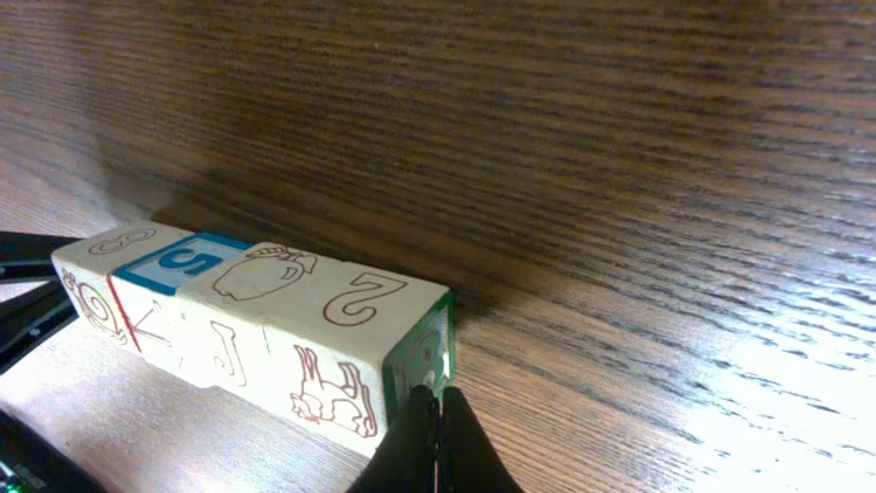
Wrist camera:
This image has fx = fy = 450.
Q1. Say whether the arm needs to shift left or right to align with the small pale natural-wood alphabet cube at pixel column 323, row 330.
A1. Left, that's it.

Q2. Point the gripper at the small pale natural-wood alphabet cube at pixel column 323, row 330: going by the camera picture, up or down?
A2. Up, toward the small pale natural-wood alphabet cube at pixel column 323, row 330.

